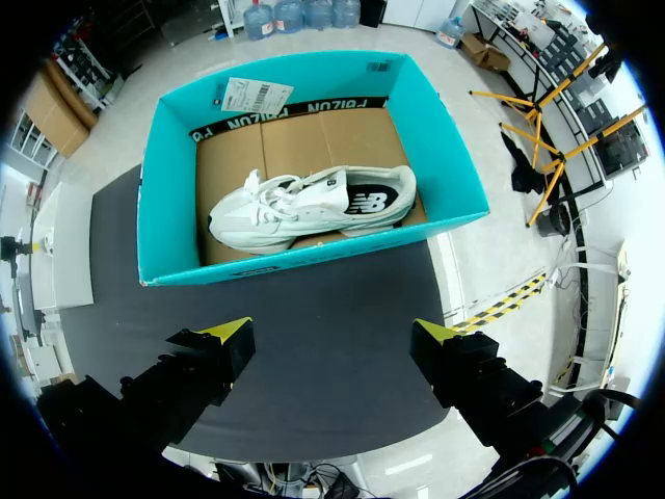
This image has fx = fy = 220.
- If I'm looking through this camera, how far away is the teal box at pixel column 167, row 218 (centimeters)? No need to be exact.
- Roughly 24 cm from the viewpoint.
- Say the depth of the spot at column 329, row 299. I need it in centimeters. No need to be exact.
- Depth: 33 cm.
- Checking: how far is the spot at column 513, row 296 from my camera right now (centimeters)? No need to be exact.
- Around 115 cm.
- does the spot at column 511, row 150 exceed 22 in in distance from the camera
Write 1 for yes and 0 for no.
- 1
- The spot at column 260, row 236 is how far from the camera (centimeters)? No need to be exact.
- Roughly 27 cm.
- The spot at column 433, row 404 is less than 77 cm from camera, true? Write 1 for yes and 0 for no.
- 1
